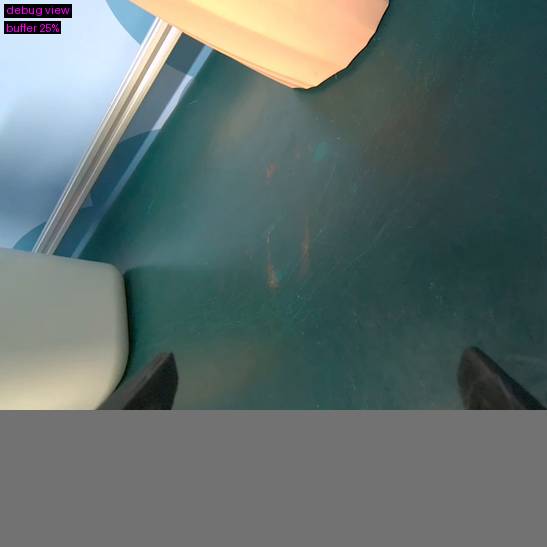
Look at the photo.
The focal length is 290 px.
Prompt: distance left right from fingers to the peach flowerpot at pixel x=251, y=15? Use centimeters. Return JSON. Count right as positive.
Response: {"right_cm": -3.7}

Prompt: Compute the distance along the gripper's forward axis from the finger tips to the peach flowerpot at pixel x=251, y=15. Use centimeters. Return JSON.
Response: {"answer_cm": 17.8}

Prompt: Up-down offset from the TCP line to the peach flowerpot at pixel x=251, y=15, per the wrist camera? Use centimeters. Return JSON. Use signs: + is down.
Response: {"down_cm": -10.4}

